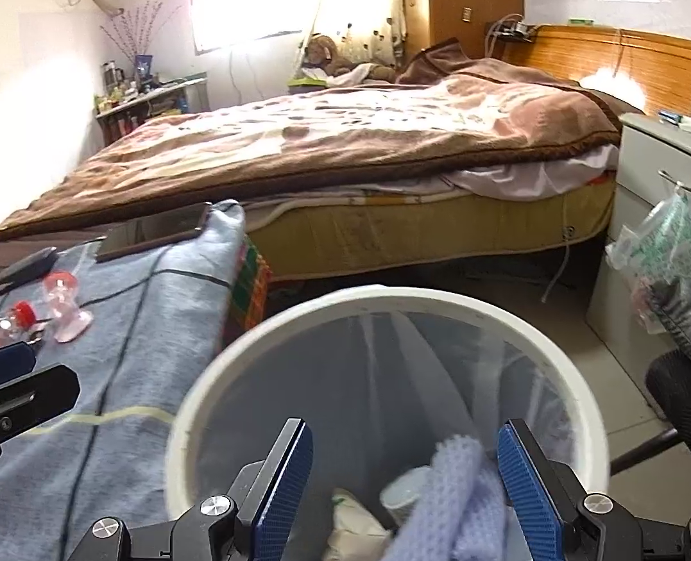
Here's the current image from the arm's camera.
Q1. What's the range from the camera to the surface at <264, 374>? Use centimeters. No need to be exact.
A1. It's about 27 cm away.

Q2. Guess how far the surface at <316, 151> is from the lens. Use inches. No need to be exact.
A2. It's roughly 35 in from the lens.

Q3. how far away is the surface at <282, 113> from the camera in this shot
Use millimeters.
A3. The camera is 1481 mm from the surface at <282, 113>.

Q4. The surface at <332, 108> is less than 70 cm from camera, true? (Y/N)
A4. N

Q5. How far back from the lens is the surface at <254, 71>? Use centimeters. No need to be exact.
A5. Estimated at 256 cm.

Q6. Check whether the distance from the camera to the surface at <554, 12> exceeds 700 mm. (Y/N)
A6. Y

